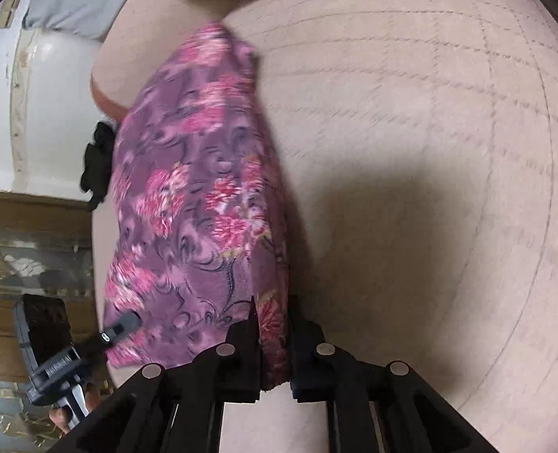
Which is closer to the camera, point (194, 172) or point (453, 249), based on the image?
point (453, 249)

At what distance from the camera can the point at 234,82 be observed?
6.56 inches

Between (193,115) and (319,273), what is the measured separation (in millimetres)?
149

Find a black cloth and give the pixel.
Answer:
(97, 164)

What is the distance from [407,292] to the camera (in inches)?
3.94

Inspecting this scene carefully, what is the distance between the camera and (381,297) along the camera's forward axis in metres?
0.108

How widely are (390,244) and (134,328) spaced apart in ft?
0.695

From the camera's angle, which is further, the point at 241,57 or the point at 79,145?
the point at 79,145

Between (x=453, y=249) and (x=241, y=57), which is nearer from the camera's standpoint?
(x=453, y=249)

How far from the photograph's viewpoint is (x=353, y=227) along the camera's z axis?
12.4cm

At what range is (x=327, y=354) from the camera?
0.239 feet

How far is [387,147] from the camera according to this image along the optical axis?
0.379 ft

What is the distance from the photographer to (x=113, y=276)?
0.607 ft

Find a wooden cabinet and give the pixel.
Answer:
[21, 275]

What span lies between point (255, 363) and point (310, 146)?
0.128 metres

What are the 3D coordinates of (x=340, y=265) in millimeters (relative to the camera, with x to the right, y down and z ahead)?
(33, 21, 125)

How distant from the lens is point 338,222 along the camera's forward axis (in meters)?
0.130

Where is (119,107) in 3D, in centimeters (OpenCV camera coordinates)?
(-40.8, -31.7, 46.5)

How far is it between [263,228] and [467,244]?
0.098 metres
